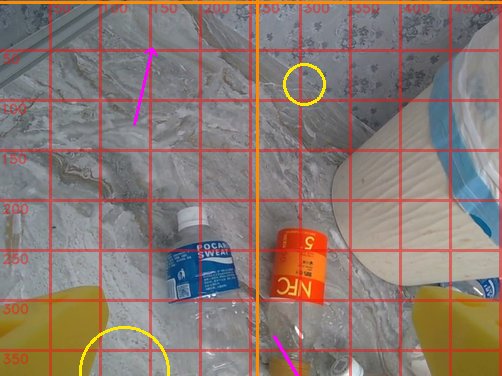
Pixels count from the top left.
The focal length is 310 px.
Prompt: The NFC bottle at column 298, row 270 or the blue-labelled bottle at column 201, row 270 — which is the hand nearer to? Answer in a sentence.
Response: When the NFC bottle at column 298, row 270 and the blue-labelled bottle at column 201, row 270 are compared by distance to the fingertips, the closer is the blue-labelled bottle.

